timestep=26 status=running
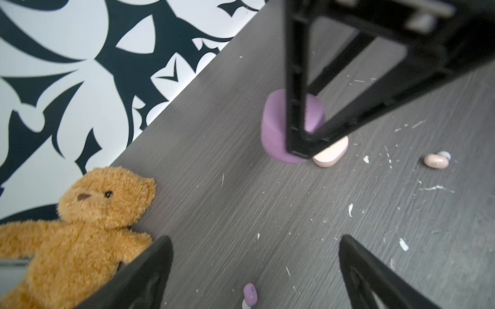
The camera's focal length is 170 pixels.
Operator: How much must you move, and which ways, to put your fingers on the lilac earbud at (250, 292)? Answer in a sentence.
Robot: The move is 0.3 centimetres left, 16.6 centimetres down and 5.8 centimetres forward.
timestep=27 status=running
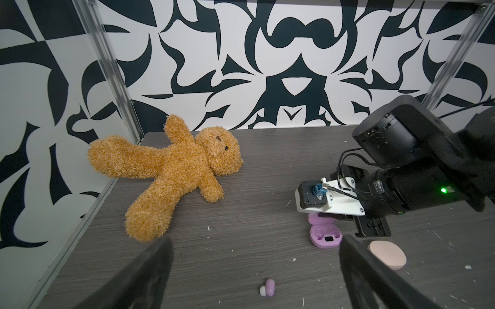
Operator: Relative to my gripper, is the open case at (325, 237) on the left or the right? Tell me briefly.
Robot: Right.
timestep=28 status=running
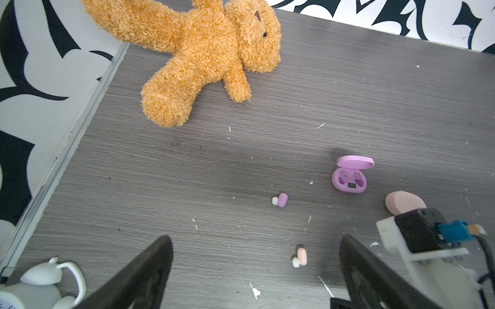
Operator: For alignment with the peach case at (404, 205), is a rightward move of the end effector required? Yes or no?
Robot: Yes.
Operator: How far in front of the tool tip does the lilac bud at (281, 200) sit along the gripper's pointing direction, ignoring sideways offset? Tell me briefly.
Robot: 15.7 centimetres from the fingertips.
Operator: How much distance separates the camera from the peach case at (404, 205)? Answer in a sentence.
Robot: The depth is 29.4 centimetres.
